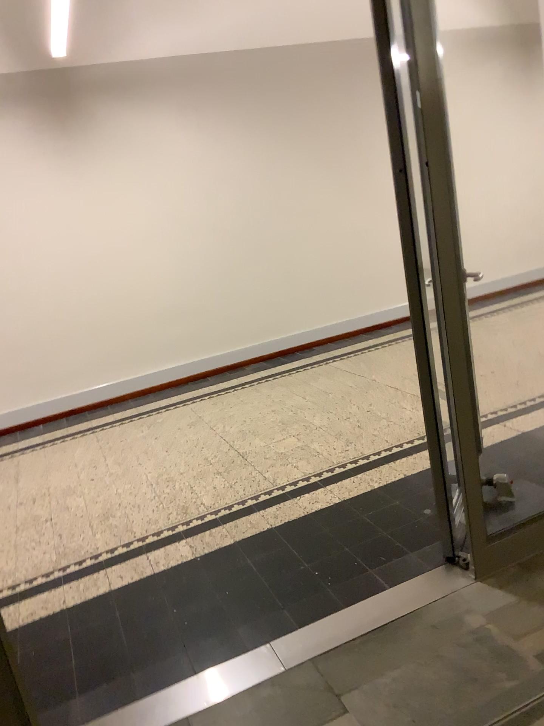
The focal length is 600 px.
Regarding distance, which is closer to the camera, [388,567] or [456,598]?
[456,598]

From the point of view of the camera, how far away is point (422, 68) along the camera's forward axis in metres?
1.90

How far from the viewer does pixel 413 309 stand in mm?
2201

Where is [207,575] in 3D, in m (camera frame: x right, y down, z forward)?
(-0.28, 0.98, 2.68)

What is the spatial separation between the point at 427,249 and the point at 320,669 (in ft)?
4.80

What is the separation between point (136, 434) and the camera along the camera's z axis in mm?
4820

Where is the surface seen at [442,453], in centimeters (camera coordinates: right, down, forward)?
(70, 40, 245)

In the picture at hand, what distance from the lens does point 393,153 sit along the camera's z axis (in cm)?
209

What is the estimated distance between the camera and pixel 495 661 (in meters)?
1.91

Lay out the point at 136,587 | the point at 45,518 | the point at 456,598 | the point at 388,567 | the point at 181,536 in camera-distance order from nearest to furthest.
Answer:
the point at 456,598, the point at 388,567, the point at 136,587, the point at 181,536, the point at 45,518

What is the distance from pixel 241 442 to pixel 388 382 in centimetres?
134

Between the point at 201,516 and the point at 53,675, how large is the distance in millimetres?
1144

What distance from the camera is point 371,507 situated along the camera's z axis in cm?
298

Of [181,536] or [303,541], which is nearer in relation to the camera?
[303,541]

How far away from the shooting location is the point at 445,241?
204 cm

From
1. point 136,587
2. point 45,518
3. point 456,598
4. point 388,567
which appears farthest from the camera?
point 45,518

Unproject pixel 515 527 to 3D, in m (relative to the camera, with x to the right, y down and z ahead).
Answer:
(1.03, 0.72, 2.53)

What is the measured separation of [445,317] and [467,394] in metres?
0.34

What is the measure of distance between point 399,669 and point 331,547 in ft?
2.56

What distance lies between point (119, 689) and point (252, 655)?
477 millimetres

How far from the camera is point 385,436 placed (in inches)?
150

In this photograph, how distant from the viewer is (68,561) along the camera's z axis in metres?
3.06
